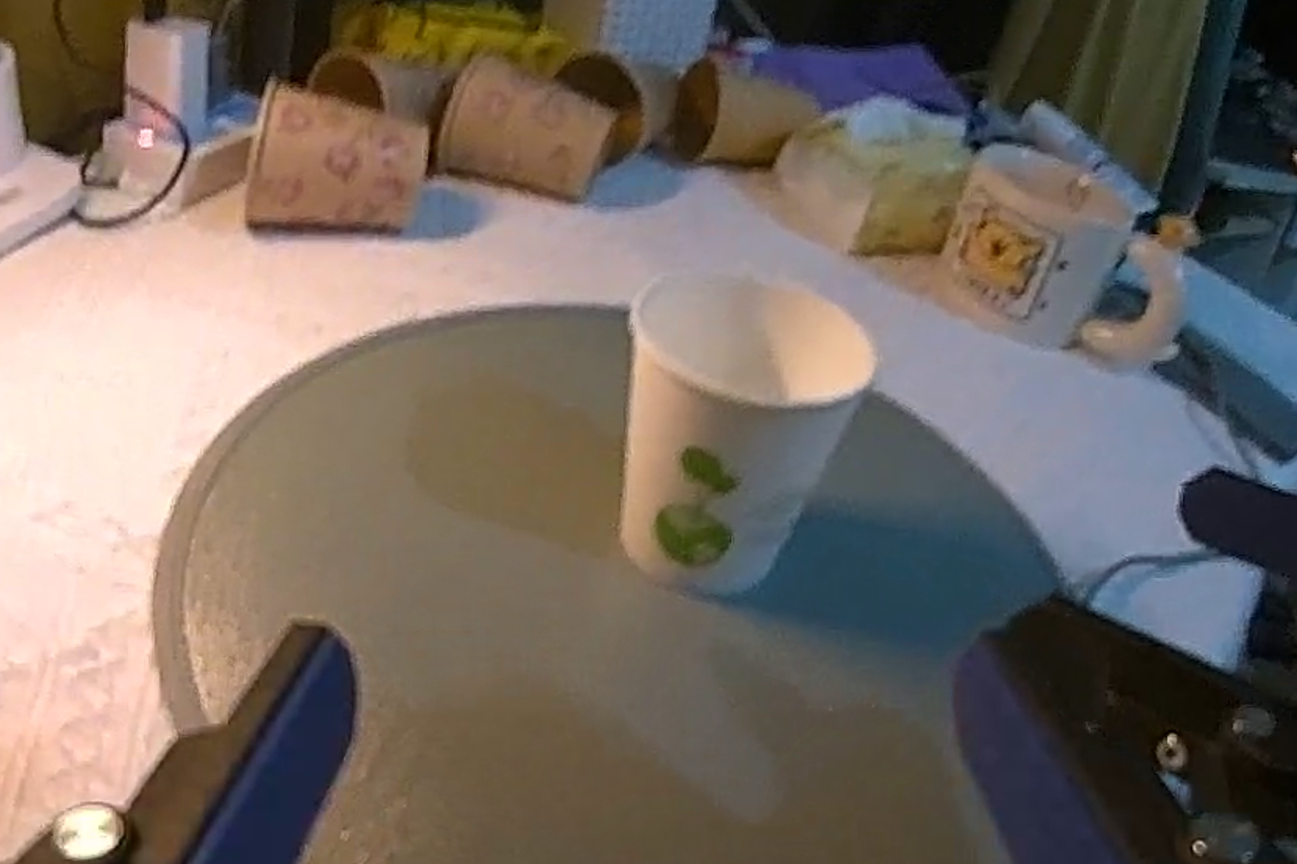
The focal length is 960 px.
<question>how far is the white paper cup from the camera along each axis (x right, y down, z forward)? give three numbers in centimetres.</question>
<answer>[2.0, 0.1, 24.6]</answer>
